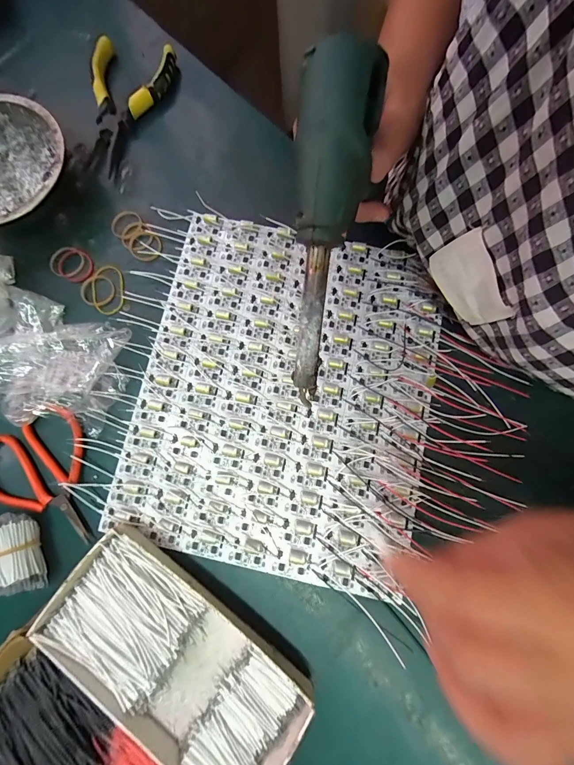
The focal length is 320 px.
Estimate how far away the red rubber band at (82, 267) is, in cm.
29.2
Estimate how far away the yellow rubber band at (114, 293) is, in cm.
28.9
